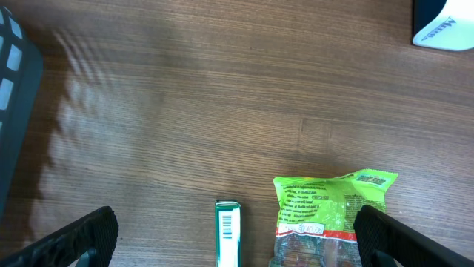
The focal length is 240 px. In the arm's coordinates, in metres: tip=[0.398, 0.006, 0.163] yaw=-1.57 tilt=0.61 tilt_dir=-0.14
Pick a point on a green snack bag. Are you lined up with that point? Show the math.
Green snack bag: pixel (321, 201)
Going straight down, the gripper lands at: (221, 186)
Error right in the image ≈ 0.099 m
Error up in the image ≈ -0.012 m
Image right, in the arm's axes = (cos(yaw), sin(yaw)) = (cos(-1.57), sin(-1.57)) = (0.001, -1.000)
Image up, in the arm's axes = (-sin(yaw), cos(yaw)) = (1.000, 0.001)
Move = error right × image right + error up × image up = 0.099 × (0.001, -1.000) + (-0.012) × (1.000, 0.001) = (-0.012, -0.099) m
New position = tip + move = (0.398, 0.006) + (-0.012, -0.099) = (0.386, -0.093) m
Length of the move = √((-0.012)² + (-0.099)²) = 0.100 m
Lined up (within 0.02 m)? 0.100 ≥ 0.02, so no
